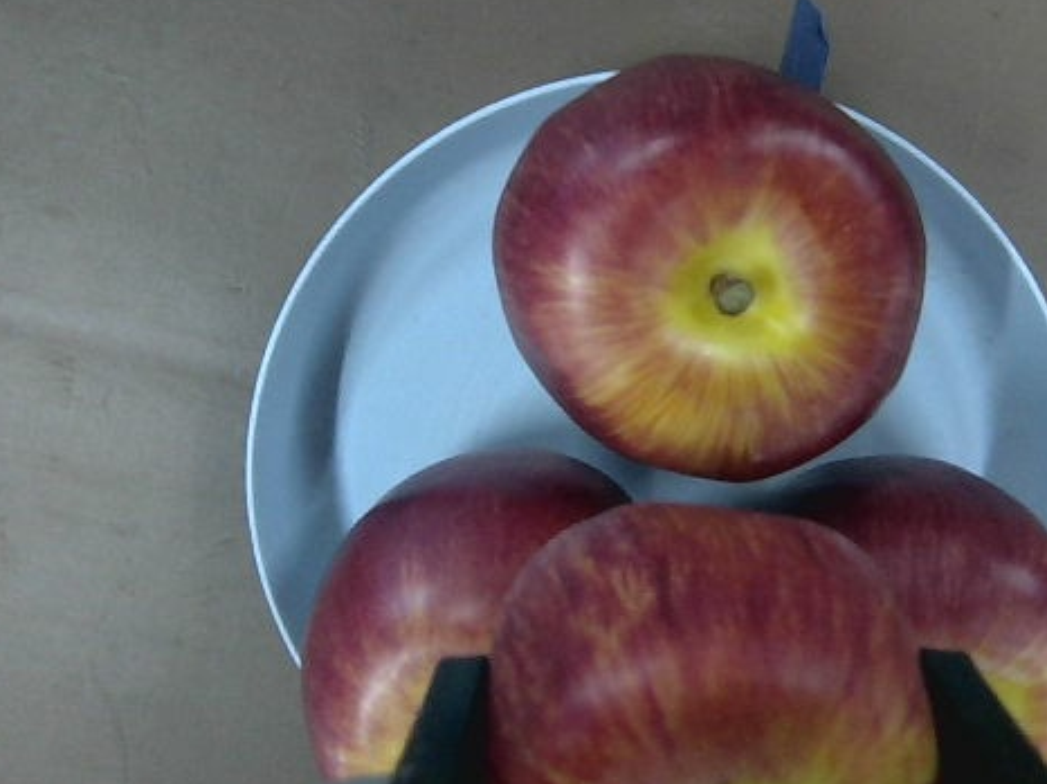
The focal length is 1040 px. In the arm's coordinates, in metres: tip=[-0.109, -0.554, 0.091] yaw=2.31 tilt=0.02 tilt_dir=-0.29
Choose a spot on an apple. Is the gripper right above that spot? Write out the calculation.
Apple: at (713, 236)
Where the gripper would land: (704, 711)
Gap right in the picture ≈ 0.003 m
Gap up in the picture ≈ 0.072 m
Picture right, in the arm's axes = (cos(yaw), sin(yaw)) = (cos(2.31), sin(2.31)) = (-0.674, 0.739)
Picture up, in the arm's axes = (-sin(yaw), cos(yaw)) = (-0.739, -0.674)
Move = gap right × picture right + gap up × picture up = 0.003 × (-0.674, 0.739) + 0.072 × (-0.739, -0.674) = (-0.055, -0.046) m
Goal = tip + move = (-0.109, -0.554) + (-0.055, -0.046) = (-0.164, -0.600) m
Distance to move = √((-0.055)² + (-0.046)²) = 0.072 m
Lined up (within 0.02 m)? 0.072 ≥ 0.02, so no
